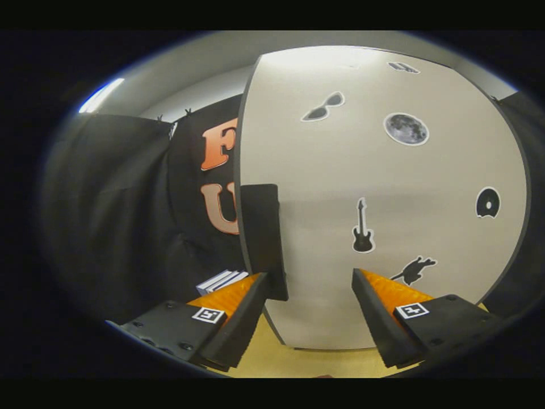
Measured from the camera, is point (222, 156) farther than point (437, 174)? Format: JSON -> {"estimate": true}
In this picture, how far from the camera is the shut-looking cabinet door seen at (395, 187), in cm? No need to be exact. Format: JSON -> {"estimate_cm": 13}
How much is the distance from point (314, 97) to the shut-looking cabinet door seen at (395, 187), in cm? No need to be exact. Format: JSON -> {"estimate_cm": 12}
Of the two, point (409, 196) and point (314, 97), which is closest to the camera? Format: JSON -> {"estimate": "point (409, 196)"}
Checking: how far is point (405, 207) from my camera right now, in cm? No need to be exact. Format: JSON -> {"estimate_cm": 13}
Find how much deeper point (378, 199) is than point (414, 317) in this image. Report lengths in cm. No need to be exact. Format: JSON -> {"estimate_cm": 9}
